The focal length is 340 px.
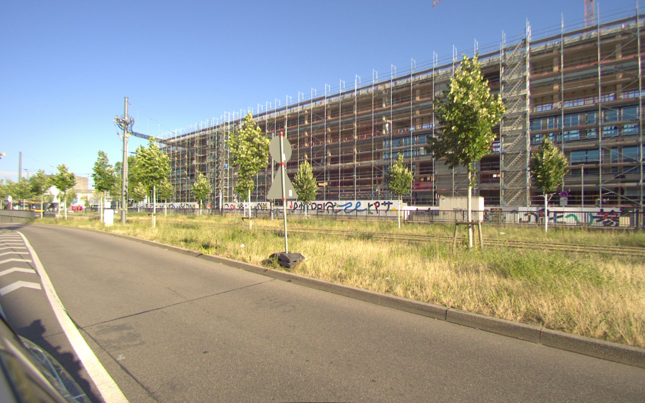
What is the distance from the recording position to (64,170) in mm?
34614

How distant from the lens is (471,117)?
28.8ft

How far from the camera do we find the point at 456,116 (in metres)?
9.05

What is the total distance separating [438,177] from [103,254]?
4248 cm

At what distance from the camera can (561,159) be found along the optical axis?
67.1 ft

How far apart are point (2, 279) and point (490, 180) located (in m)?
44.8

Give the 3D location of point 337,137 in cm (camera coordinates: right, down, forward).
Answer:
(398, -1229, 6702)

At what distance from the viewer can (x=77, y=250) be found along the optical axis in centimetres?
1136

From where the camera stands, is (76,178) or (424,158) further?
(424,158)

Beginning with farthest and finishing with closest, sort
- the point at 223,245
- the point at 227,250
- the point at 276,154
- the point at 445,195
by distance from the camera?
the point at 445,195 → the point at 223,245 → the point at 227,250 → the point at 276,154

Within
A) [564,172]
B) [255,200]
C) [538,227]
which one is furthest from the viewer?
[255,200]

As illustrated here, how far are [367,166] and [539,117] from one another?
2290cm

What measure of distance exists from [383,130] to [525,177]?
66.3 ft

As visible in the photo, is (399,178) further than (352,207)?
No

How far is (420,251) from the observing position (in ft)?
32.3

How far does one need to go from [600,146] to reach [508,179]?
8.93m

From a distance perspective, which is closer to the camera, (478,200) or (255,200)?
(478,200)

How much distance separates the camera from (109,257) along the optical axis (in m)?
9.37

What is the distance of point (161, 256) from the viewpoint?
9536 millimetres

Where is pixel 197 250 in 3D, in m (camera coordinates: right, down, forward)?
(-3.56, 1.42, 9.91)

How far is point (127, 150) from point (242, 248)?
2111 centimetres

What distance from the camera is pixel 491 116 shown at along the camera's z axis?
8560 millimetres

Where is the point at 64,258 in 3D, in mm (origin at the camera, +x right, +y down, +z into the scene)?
(-7079, 1589, 9374)
